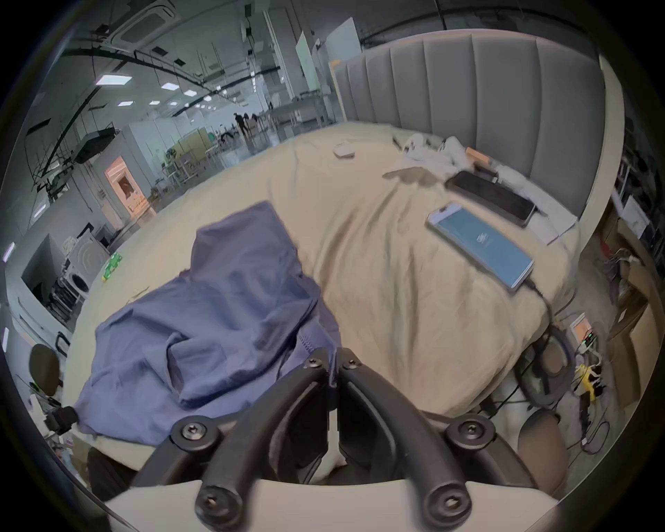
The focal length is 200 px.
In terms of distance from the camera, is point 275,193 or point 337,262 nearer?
point 337,262

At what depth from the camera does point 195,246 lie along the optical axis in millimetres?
308

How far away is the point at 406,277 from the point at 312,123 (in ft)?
17.945

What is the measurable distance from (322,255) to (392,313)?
11.5 centimetres

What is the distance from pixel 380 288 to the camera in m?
0.198

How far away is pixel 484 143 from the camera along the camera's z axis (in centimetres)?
32.6

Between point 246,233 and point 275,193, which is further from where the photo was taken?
point 275,193

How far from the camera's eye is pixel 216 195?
55.4 cm

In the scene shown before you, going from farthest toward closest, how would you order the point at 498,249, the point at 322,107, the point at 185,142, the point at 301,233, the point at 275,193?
the point at 185,142 → the point at 322,107 → the point at 275,193 → the point at 301,233 → the point at 498,249

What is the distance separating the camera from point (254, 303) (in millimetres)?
211

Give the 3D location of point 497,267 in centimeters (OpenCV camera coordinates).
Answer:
(18.4, 0.1, 17.0)

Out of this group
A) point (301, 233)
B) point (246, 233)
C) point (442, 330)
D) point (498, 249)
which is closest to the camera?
point (442, 330)

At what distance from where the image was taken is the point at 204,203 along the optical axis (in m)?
0.539

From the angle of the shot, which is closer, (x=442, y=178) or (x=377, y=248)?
(x=377, y=248)

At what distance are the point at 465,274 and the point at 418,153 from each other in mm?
329

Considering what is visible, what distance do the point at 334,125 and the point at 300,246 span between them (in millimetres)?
930

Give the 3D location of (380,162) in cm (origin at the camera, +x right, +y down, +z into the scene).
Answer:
(11.0, -23.9, 40.6)

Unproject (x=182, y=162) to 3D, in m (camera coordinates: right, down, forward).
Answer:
(-4.384, -3.013, 4.107)

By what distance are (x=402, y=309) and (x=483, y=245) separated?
13.7 centimetres

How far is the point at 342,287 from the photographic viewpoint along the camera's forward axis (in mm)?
209

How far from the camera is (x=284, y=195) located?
0.392m

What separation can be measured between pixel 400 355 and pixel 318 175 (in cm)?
40.7

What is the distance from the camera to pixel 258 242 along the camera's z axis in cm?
29.5
